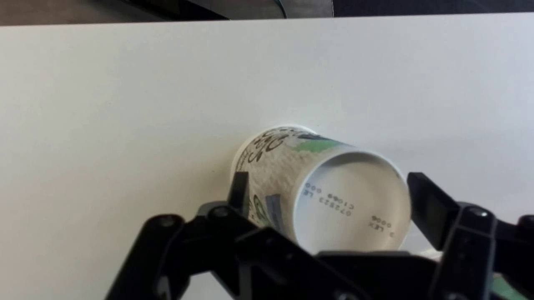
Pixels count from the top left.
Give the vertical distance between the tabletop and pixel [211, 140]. It's 0.0 cm up.
